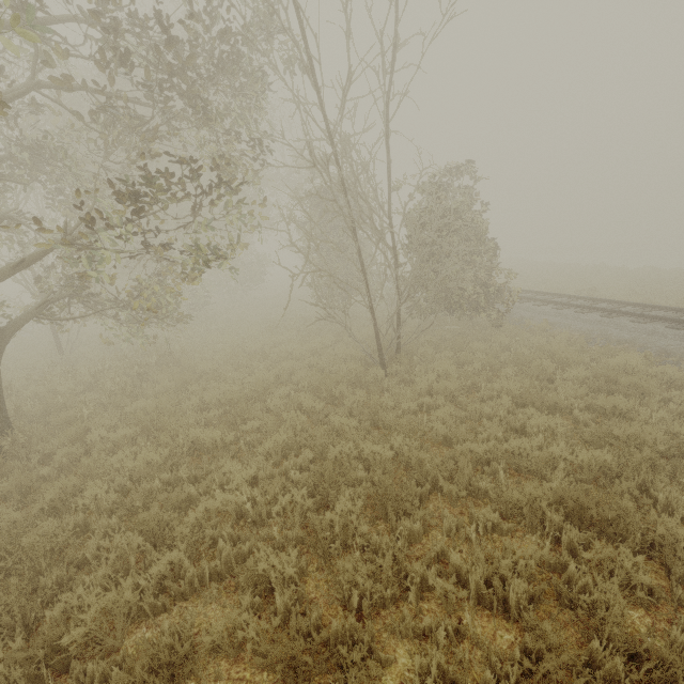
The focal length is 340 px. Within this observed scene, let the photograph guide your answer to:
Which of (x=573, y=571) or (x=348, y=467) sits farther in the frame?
(x=348, y=467)

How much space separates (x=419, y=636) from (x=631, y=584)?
7.58 ft

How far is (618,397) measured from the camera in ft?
22.1

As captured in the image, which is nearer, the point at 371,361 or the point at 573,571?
the point at 573,571

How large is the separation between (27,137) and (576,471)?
551 inches

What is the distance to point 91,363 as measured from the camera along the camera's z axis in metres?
12.4

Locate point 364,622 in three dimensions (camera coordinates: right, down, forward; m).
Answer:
(0.24, 2.90, 3.54)

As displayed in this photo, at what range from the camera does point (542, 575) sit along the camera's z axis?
152 inches

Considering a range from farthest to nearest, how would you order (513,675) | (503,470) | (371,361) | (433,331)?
1. (433,331)
2. (371,361)
3. (503,470)
4. (513,675)

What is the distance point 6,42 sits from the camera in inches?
129

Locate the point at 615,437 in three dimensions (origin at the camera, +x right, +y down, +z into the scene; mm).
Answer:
(4532, 1587, 5676)

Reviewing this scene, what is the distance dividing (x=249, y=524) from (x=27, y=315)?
22.5ft

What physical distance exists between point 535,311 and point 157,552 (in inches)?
576

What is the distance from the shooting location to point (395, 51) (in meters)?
8.02

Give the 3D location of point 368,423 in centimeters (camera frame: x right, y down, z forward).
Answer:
(53, 166, 694)

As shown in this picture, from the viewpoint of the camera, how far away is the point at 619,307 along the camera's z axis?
12.9 metres

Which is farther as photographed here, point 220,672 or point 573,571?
point 573,571

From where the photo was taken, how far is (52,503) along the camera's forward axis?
5.02 m

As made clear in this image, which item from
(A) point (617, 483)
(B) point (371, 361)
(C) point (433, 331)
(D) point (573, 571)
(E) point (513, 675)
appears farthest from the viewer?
(C) point (433, 331)

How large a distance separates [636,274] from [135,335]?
93.6 ft

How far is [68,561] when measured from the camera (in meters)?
4.34

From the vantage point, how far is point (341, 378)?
8422mm
